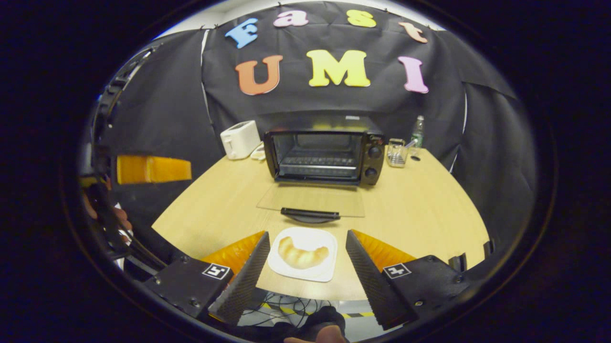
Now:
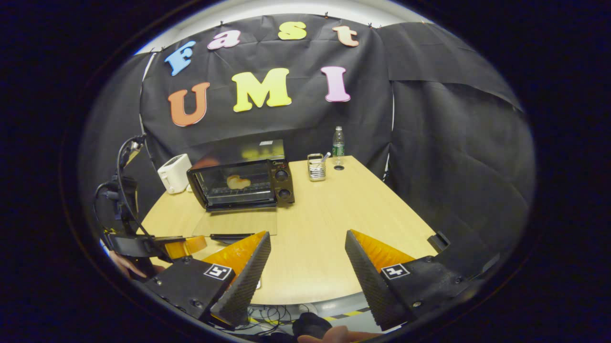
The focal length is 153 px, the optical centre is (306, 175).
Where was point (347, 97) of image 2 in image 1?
[425, 89]
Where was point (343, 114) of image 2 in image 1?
[420, 105]
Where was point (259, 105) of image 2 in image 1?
[337, 82]
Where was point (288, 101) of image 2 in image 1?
[367, 82]
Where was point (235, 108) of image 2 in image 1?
[310, 82]
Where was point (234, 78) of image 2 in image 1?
[309, 54]
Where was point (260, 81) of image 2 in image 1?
[337, 60]
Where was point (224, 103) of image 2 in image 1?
[299, 76]
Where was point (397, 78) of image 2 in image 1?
[469, 80]
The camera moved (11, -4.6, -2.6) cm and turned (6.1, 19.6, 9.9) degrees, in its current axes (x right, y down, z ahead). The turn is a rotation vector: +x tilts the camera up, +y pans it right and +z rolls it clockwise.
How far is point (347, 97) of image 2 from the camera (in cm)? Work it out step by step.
Match in image 1: (425, 89)
Lens distortion: too large to triangulate
Estimated depth ≈ 83.5 cm
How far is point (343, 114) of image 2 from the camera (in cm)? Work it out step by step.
Match in image 1: (420, 105)
Lens distortion: too large to triangulate
Estimated depth ≈ 89.4 cm
